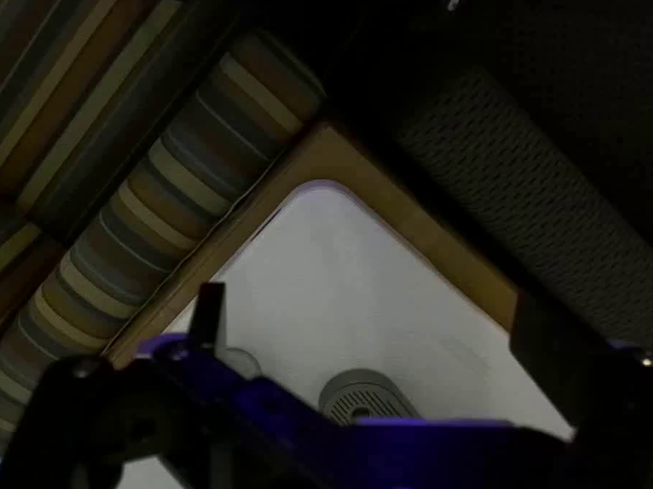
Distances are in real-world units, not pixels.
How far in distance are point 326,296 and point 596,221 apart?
32.9 cm

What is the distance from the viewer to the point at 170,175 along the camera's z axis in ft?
2.040

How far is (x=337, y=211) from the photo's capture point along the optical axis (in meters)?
0.599

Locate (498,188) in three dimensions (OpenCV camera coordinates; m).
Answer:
(0.196, -0.065, 0.633)

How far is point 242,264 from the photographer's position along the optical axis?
2.040ft

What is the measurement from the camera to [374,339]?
67.6cm

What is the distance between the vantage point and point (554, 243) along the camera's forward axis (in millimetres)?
664

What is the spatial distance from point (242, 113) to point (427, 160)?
0.217m

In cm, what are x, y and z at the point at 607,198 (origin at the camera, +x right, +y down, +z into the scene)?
(34.2, -5.6, 68.6)

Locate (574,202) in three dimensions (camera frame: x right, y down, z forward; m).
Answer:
(0.285, -0.049, 0.646)

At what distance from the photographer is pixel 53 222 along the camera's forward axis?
85.2cm

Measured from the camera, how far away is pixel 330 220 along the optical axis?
60.3cm

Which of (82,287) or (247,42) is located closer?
(247,42)

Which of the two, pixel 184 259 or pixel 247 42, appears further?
pixel 184 259

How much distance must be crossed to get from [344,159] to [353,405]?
336mm

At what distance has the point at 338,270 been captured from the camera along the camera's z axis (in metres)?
0.631

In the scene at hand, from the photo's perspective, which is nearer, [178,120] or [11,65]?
[178,120]

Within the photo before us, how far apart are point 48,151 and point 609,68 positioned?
2.547 feet

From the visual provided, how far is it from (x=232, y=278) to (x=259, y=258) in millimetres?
42

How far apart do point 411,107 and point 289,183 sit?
158mm

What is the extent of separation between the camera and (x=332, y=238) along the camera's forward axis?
61.3 centimetres
